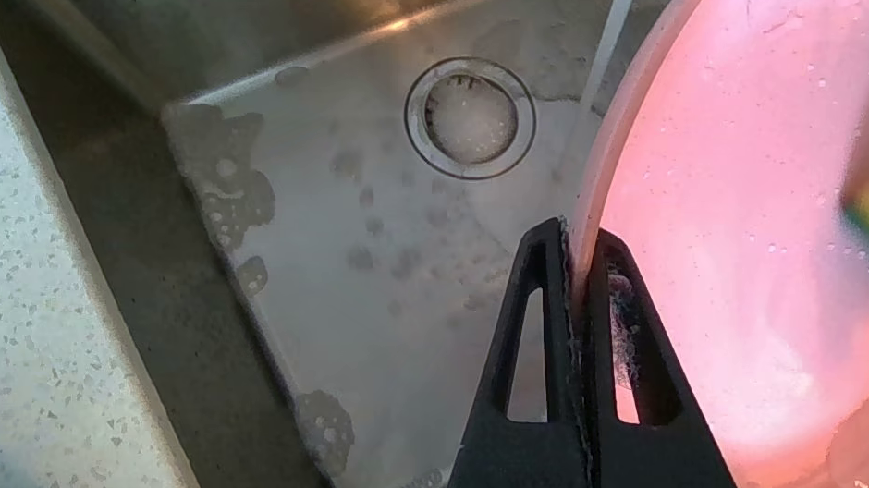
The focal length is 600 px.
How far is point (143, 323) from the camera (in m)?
0.292
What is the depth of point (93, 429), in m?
0.249
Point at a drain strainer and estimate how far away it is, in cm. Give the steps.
Position in the image: (471, 106)
Edge pixels: (405, 118), (534, 118)
Size in the image = 534 − 405 = 129 px
Physical size ≈ 11.7 cm
Distance = focal length × physical size / size in the image = 600 × 11.7 / 129 = 54.4 cm
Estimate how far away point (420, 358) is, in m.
0.488
